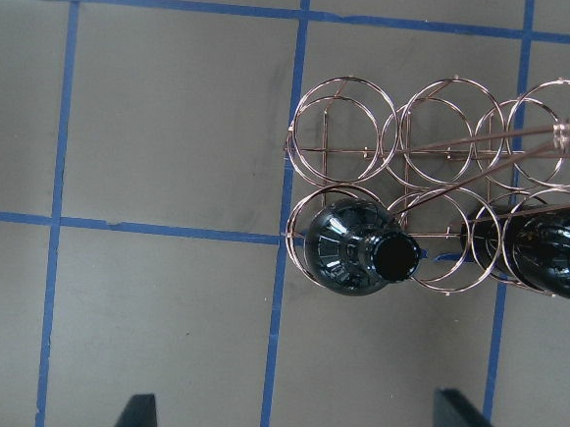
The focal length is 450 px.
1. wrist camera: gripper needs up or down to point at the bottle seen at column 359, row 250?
Up.
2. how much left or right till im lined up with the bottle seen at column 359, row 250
Right by 47 millimeters.
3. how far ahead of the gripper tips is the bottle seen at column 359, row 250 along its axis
Roughly 109 millimeters.
